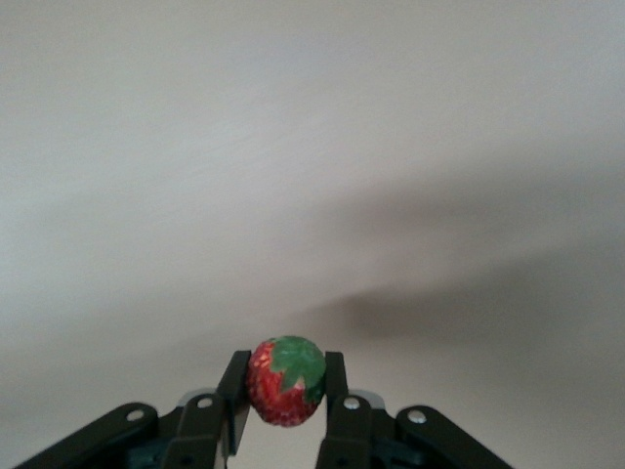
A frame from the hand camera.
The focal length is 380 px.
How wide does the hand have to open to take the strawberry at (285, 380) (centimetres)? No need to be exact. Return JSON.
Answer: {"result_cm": 3}
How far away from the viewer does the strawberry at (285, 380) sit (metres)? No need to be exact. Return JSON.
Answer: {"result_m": 0.14}
